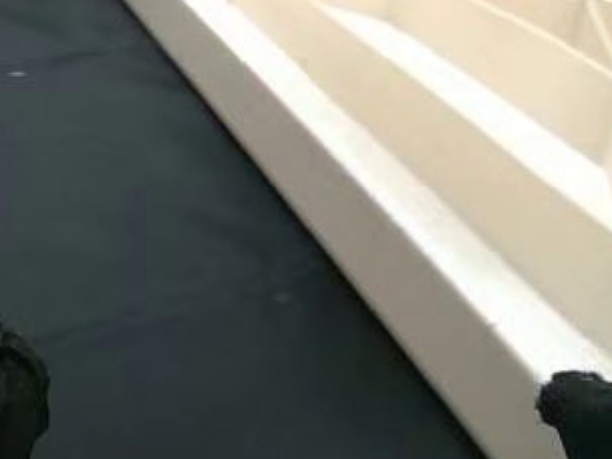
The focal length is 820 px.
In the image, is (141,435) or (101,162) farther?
(101,162)

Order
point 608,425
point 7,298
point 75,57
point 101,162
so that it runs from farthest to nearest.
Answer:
1. point 75,57
2. point 101,162
3. point 7,298
4. point 608,425

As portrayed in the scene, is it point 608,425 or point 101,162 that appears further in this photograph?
point 101,162

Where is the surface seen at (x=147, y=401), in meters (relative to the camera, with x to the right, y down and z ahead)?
(-0.043, 0.047, 0.220)

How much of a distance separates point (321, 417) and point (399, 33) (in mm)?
271

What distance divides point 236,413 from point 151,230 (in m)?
0.09

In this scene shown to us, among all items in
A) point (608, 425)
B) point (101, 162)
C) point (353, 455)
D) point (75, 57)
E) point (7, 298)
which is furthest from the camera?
point (75, 57)

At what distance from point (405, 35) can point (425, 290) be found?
23.6cm

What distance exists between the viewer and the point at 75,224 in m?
0.29

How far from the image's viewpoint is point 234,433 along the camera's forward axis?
212 mm

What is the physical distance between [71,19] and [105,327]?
266 mm

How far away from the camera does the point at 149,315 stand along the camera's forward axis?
0.821 feet

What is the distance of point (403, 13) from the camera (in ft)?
1.43

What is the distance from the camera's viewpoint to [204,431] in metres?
0.21

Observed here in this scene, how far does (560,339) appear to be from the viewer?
22.7 centimetres

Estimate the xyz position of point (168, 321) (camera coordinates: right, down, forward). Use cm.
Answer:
(-4.2, 2.8, 24.9)

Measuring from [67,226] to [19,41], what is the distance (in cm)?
18.2

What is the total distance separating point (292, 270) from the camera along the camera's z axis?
10.68 inches

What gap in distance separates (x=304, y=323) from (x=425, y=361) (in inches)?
1.55

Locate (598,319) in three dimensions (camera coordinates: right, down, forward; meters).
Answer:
(0.076, 0.024, 0.219)

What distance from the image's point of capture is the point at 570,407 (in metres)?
0.10

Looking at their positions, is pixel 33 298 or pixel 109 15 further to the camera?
pixel 109 15

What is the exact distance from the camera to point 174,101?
0.37m
